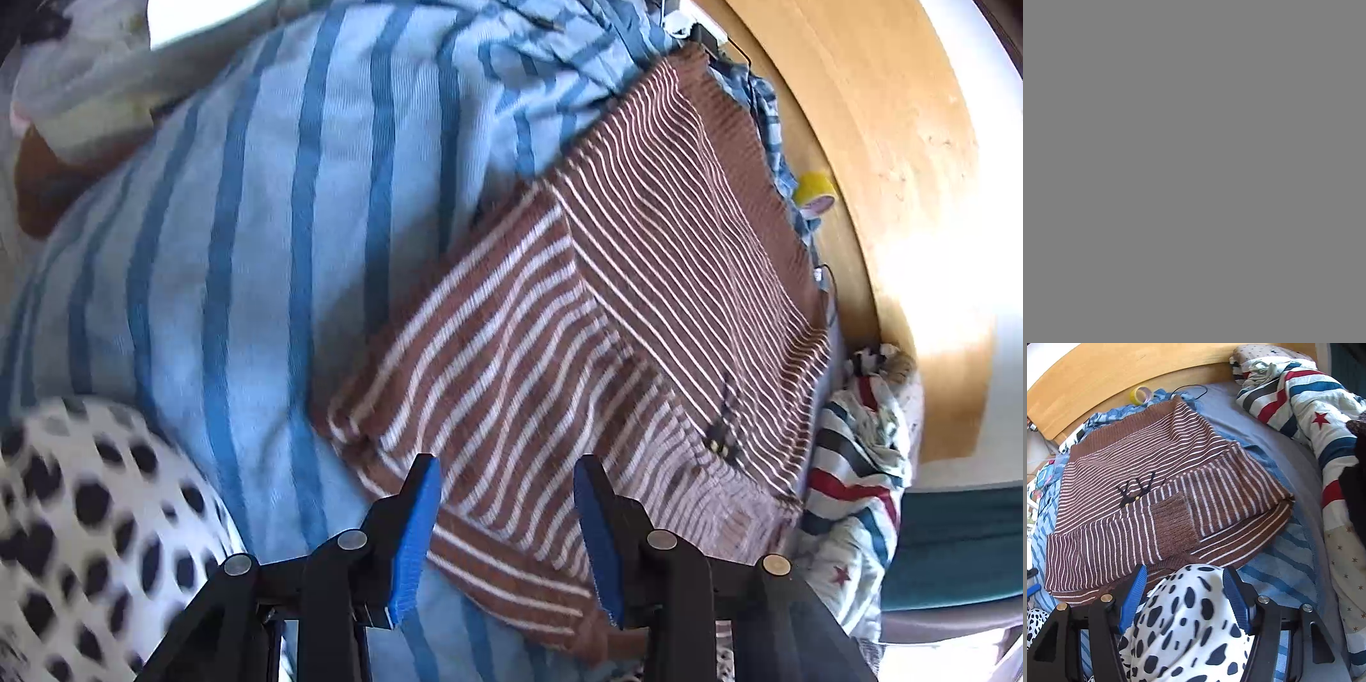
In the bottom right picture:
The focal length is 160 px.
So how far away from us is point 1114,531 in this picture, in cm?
25.2

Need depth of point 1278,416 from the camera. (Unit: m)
0.310

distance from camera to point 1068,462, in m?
0.403

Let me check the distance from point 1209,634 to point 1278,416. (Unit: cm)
43.7

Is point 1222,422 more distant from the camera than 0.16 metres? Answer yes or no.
yes

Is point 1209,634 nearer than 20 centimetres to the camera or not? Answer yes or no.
yes

